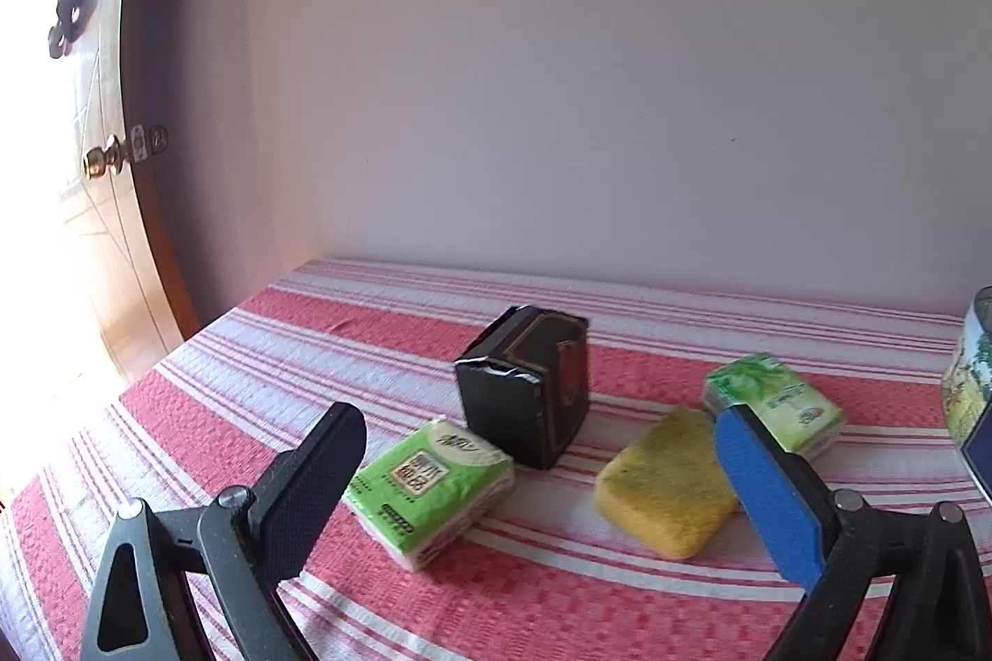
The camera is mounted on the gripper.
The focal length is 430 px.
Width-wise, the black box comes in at 6.8 centimeters.
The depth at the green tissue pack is 16.2 centimeters.
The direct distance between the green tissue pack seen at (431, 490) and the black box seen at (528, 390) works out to 6.1 centimeters.
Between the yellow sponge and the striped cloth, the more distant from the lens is the yellow sponge.
